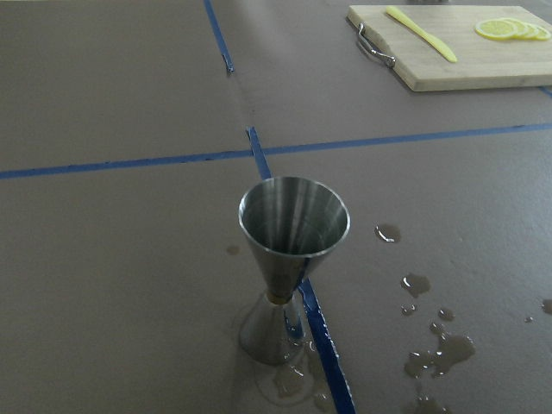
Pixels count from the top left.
What's the distance to the spot at (245, 178) from the camera position?
Answer:
35.6cm
What's the distance to the spot at (547, 352) from the camera position?
Answer:
26.4cm
What's the distance to the spot at (99, 55) from the camera position?
Answer:
48.6cm
What's the distance to the spot at (201, 54) from the camera position?
Answer:
51.0cm
What's the distance to the spot at (121, 281) from the camera position?
Answer:
27.4cm
